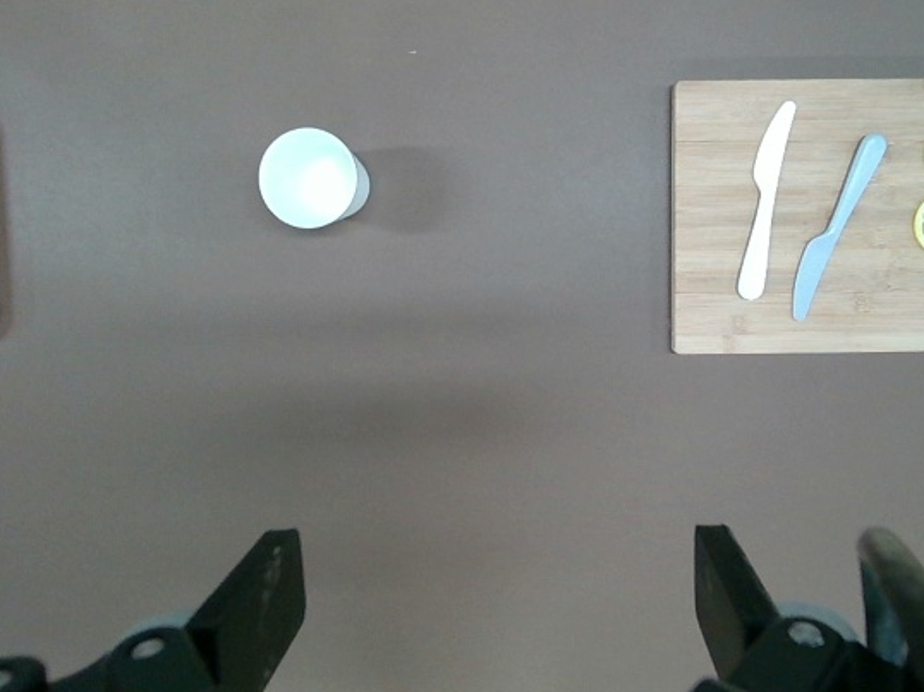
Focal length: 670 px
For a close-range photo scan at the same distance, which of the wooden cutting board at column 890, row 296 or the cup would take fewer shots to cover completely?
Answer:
the cup
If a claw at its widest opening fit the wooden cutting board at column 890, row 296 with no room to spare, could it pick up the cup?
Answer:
yes
